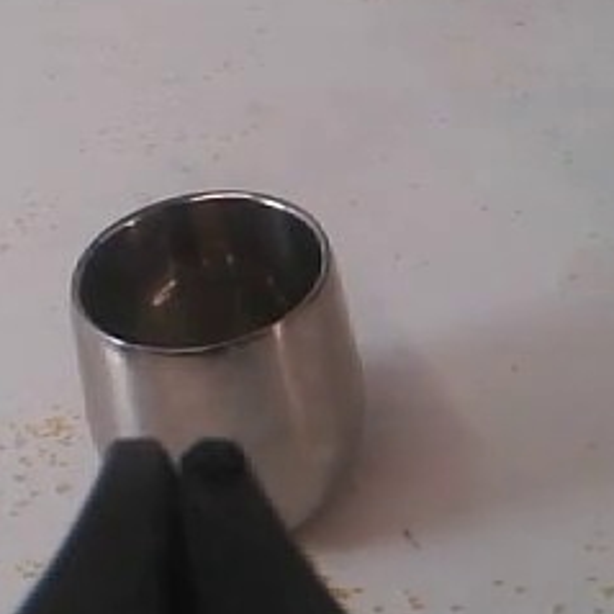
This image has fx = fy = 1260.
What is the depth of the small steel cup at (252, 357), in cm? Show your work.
Physical size ≈ 7.1 cm
Edges: (82, 386), (353, 341)
Size in the image = √((353 - 82)² + (386 - 341)²) = 275 px
Depth = focal length × physical size / size in the image = 1260 × 7.1 / 275 = 32.5 cm
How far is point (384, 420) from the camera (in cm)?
36.2
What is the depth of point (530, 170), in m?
0.452
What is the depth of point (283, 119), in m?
0.518
